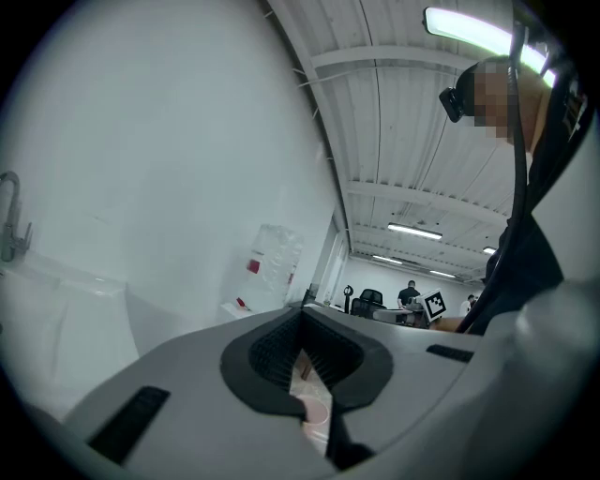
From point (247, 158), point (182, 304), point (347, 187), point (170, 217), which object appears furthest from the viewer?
point (347, 187)

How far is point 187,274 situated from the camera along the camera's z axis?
1.994 ft

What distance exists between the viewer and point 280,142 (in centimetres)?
101.0

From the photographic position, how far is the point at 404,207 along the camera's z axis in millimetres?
2477

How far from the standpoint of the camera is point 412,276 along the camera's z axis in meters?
3.893

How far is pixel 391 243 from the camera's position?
12.416ft

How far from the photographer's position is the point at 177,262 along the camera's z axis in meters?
0.554

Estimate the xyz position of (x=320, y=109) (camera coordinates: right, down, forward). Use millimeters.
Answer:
(213, -1395, 1194)

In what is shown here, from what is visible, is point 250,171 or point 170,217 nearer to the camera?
point 170,217

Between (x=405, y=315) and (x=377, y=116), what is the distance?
1918 mm

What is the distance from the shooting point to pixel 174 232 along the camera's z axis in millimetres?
524

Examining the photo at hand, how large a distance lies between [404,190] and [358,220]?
5.936 feet

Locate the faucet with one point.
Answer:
[12,215]

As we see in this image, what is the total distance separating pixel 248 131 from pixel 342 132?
1429 mm

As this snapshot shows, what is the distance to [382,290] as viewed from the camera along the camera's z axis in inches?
153.79

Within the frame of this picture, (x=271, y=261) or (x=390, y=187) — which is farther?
(x=390, y=187)

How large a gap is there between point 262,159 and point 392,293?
191.16 inches

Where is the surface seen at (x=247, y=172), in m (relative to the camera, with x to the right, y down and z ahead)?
(-0.335, -0.423, 0.812)
